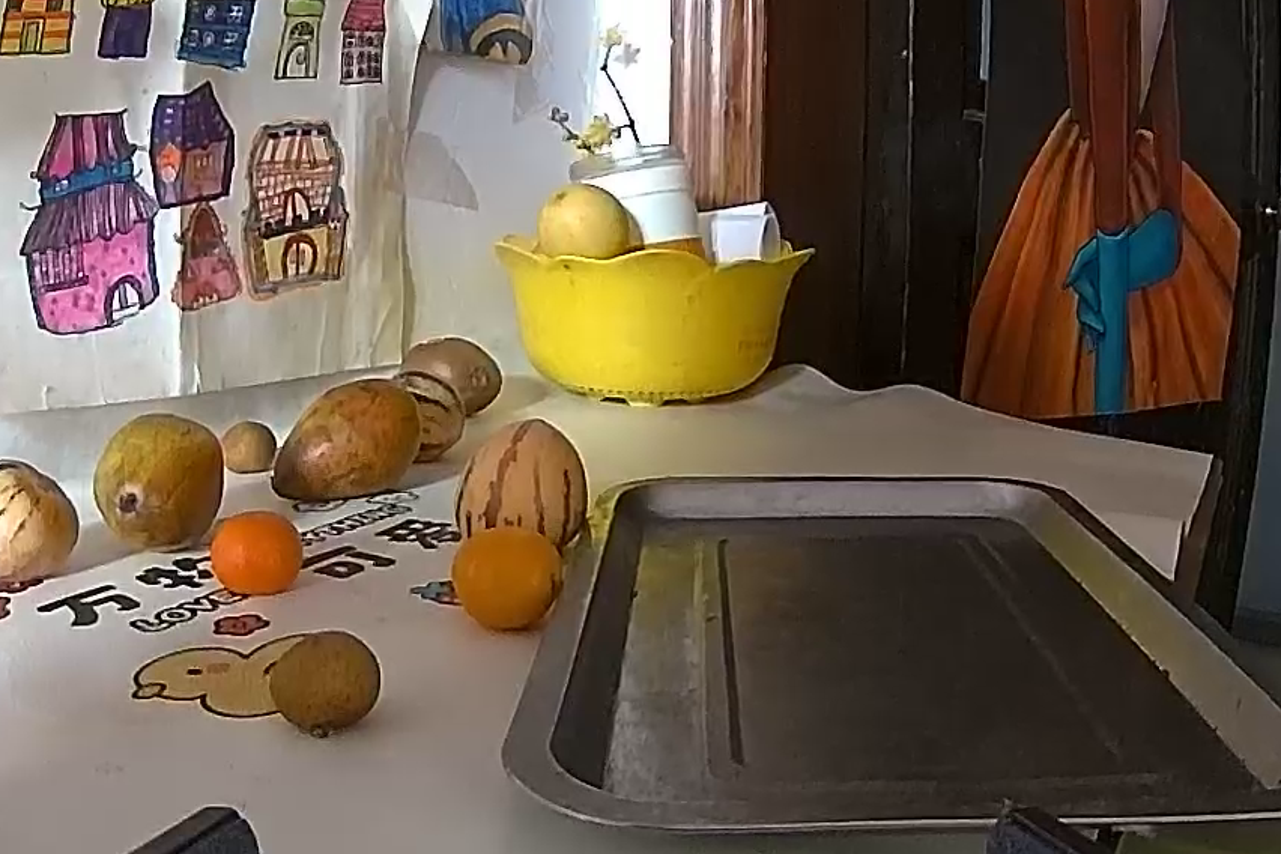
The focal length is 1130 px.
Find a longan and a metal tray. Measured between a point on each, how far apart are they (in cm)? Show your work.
Longan: pixel (328, 681), depth ~ 28.5 cm
Metal tray: pixel (1272, 806), depth ~ 21.3 cm
Gap across the image ~ 22.0 cm
Depth gap = 28.5 - 21.3 = 7.2 cm
Distance = sqrt(gap across the image**2 + depth gap**2) = sqrt(22.0**2 + 7.2**2) = 23.1 cm
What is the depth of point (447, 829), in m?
0.248
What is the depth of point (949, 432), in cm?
67.1
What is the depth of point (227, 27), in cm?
54.8
